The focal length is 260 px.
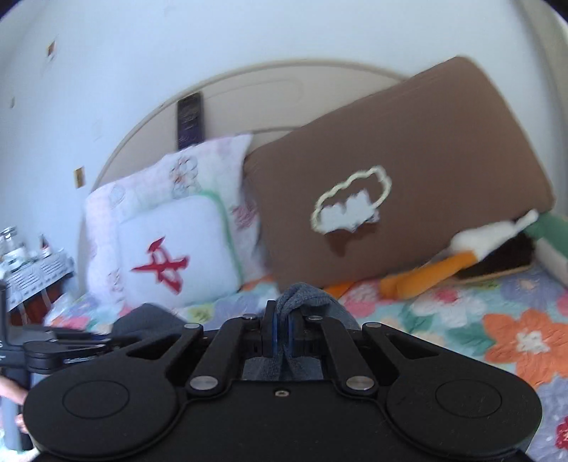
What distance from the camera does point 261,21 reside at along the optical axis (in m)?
0.547

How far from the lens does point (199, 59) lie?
0.613 m

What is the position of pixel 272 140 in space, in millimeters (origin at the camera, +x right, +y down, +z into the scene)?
(-24, -252, 596)

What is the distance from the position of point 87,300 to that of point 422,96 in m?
1.081

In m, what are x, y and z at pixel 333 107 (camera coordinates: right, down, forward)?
(0.121, -0.334, 0.564)

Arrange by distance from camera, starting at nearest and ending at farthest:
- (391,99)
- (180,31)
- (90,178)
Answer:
(391,99)
(180,31)
(90,178)

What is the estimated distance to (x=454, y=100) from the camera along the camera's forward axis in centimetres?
37.3

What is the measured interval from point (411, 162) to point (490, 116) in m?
0.220

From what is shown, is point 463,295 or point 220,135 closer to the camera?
point 463,295

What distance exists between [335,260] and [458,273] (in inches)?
9.89

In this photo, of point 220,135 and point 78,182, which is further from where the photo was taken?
point 78,182

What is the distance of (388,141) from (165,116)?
61.2cm

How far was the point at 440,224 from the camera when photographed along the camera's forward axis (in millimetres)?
410

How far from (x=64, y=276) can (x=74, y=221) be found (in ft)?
1.151

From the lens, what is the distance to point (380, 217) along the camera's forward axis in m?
0.433

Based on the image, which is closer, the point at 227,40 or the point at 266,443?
the point at 266,443

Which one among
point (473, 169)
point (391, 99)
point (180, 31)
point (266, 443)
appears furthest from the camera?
point (180, 31)

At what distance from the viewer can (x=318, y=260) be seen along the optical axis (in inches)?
19.17

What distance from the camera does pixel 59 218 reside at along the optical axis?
96.6cm

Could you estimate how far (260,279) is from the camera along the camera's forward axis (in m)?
0.613

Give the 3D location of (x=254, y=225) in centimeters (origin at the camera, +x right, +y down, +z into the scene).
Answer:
(-6.8, -4.9, 62.6)

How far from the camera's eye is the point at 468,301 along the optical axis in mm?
363

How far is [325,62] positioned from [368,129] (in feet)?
0.919
